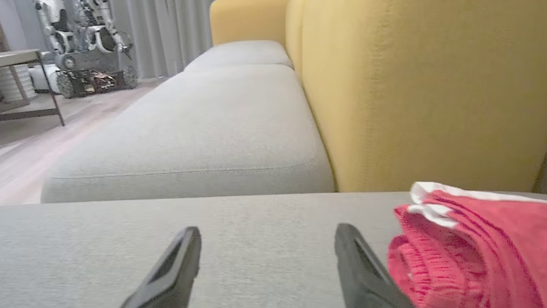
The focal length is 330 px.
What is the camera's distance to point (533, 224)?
0.197m

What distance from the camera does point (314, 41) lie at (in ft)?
3.379

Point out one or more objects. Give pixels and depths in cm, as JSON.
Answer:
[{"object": "garment", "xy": [540, 292], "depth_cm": 14.1}, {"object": "yellow sofa backrest", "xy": [438, 67], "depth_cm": 47.3}]

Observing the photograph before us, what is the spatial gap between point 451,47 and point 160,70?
3.723m

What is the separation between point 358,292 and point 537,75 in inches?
21.10

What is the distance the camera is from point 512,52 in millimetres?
463

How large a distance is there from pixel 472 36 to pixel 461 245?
0.356 m

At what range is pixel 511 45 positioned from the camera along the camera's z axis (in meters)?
0.460

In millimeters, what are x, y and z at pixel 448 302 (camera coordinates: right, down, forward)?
(92, 77, 166)

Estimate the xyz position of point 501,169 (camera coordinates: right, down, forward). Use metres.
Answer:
(0.354, 0.025, 0.527)

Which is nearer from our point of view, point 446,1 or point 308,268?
point 308,268

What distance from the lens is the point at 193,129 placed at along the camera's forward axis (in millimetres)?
700

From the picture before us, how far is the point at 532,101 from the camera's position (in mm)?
487

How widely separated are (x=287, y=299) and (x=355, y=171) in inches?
14.49

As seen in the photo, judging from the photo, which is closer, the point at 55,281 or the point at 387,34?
the point at 55,281

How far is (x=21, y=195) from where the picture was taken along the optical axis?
4.187 feet

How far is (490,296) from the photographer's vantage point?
0.498 ft

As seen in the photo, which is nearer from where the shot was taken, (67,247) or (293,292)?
(293,292)
